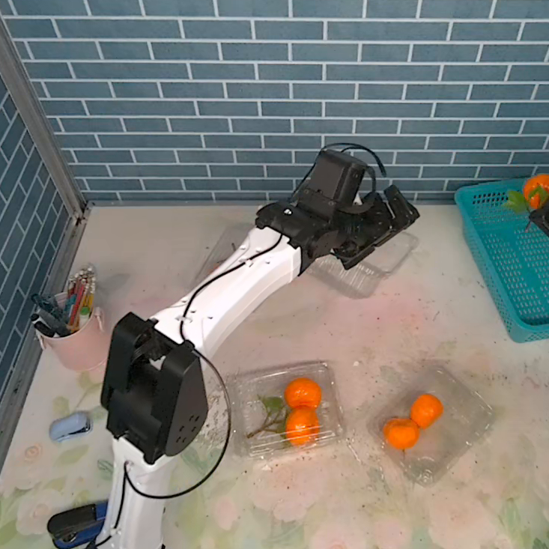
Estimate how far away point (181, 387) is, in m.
0.499
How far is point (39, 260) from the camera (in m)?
1.124
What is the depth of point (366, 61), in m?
1.000
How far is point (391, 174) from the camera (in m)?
1.205
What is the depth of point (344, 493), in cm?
84.7
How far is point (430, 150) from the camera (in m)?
1.164
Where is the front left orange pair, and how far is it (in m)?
(295, 415), 0.872 m
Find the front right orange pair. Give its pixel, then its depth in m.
(426, 410), 0.882 m
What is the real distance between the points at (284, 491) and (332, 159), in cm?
51.7
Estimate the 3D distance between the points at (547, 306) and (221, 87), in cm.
75.2
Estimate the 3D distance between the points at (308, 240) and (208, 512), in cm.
46.8
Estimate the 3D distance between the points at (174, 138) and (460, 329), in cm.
68.9
